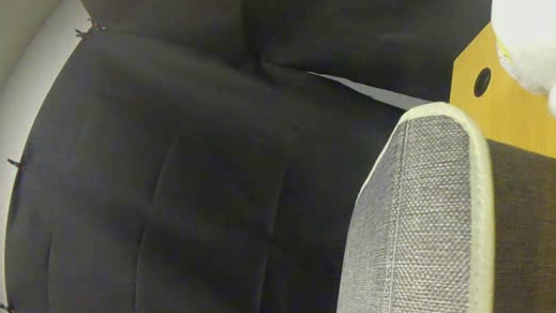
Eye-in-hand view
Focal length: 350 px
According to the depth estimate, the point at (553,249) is fourteen centimetres from the camera.
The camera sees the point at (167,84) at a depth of one hundred eleven centimetres.
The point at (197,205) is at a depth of ninety-nine centimetres.
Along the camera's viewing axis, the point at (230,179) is one hundred centimetres out.
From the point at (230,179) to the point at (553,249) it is ninety-one centimetres.
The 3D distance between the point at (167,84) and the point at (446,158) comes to one hundred eleven centimetres.
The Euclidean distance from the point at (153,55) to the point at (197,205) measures sixty-two centimetres.
